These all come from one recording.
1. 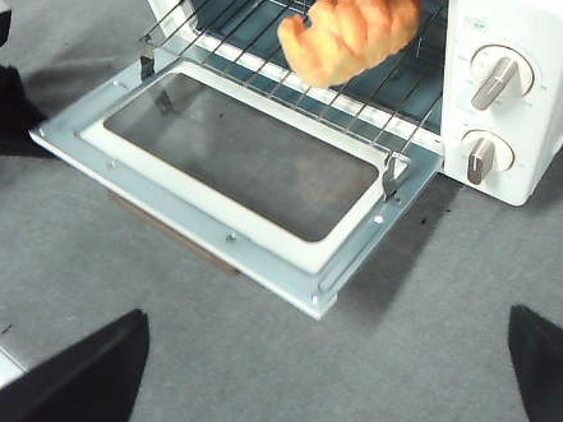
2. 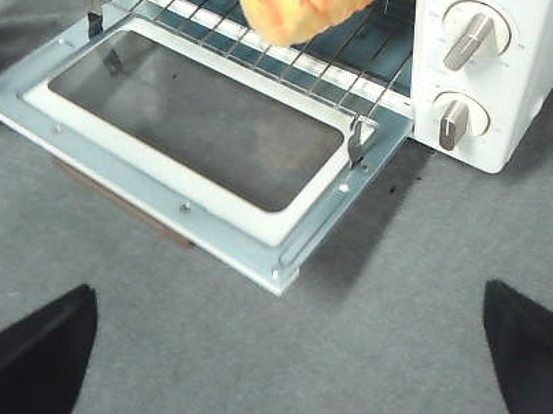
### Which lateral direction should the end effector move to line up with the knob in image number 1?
Right

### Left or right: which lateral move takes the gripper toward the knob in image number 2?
Right

